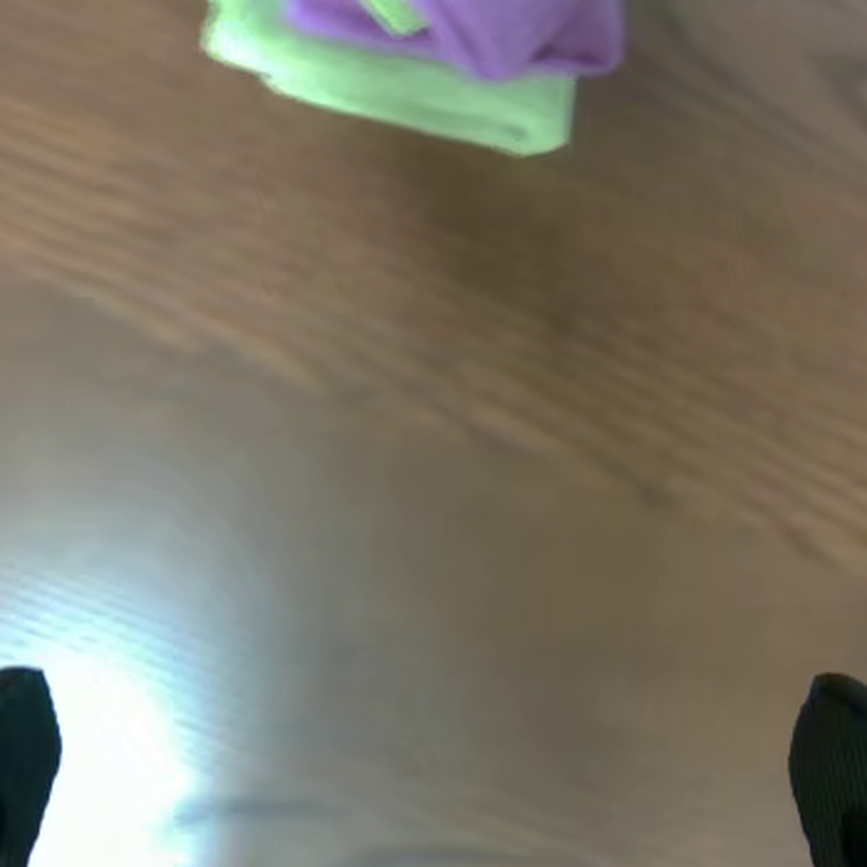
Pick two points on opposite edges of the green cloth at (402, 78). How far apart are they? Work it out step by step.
Physical size ~ 16.6 cm
Edge pixels: (211, 20), (568, 130)
Apparent size = sqrt((568 - 211)**2 + (130 - 20)**2) = 374 px
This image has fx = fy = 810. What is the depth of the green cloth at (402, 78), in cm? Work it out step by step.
Depth = focal length * physical size / apparent size = 810 * 16.6 / 374 = 36.0 cm
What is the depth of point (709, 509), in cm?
40.8
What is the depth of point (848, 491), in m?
0.42
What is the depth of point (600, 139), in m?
0.40
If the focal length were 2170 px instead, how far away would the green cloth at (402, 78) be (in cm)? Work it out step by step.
Depth = focal length * physical size / apparent size = 2170 * 16.6 / 374 = 96.3 cm
